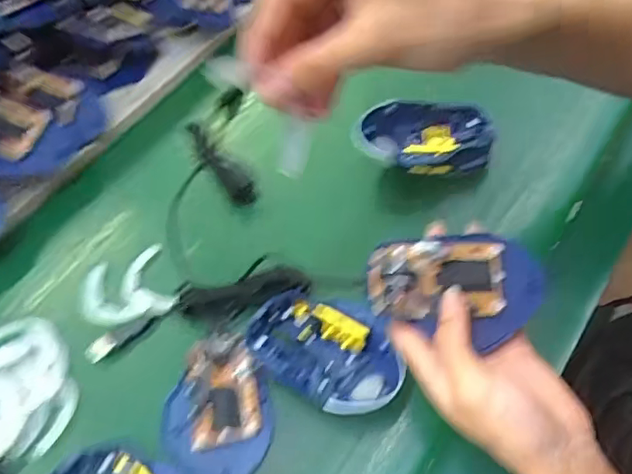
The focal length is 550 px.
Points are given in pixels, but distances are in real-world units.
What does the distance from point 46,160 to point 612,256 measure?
18.95 inches

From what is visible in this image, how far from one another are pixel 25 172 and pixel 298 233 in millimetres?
226

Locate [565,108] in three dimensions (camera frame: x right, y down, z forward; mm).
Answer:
(230, -117, 488)

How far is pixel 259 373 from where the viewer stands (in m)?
0.407

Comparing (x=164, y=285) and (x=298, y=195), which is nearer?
(x=164, y=285)

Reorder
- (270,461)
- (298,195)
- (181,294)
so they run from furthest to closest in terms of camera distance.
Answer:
(298,195), (181,294), (270,461)

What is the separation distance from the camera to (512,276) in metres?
0.328

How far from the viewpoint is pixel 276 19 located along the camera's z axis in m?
0.283

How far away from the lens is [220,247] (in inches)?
18.95

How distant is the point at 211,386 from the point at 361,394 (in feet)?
0.352

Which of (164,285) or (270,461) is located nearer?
(270,461)

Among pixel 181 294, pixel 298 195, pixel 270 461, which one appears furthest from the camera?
pixel 298 195

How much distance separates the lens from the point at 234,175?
50.4 centimetres

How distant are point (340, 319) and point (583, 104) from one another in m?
0.305

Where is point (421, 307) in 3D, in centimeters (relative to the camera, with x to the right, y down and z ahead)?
(6.6, 4.4, 33.2)

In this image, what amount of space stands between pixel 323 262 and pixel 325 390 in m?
0.136

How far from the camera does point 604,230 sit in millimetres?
442

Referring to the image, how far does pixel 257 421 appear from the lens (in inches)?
15.53

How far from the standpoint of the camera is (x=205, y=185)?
0.488 meters

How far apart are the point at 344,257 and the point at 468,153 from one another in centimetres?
14.2

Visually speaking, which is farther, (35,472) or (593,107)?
(593,107)

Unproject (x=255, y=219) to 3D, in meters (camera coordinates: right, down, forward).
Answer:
(-0.048, -0.012, 0.500)

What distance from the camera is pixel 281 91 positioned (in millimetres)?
295
